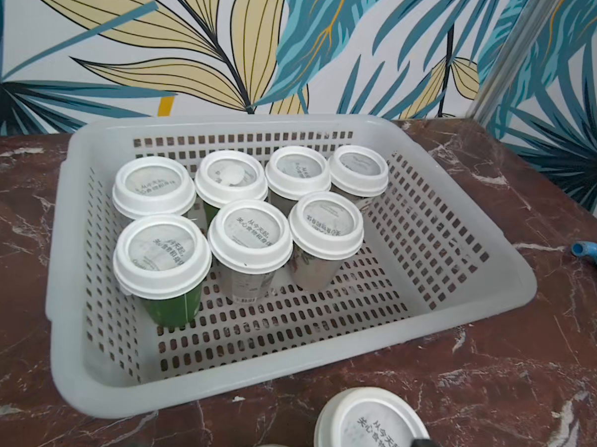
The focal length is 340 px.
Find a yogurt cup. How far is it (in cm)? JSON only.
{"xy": [249, 231], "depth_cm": 29.4}
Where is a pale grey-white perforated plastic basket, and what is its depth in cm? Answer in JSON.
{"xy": [435, 272], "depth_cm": 34.7}
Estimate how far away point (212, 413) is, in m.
0.27
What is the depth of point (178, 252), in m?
0.27
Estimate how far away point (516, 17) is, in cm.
64.7
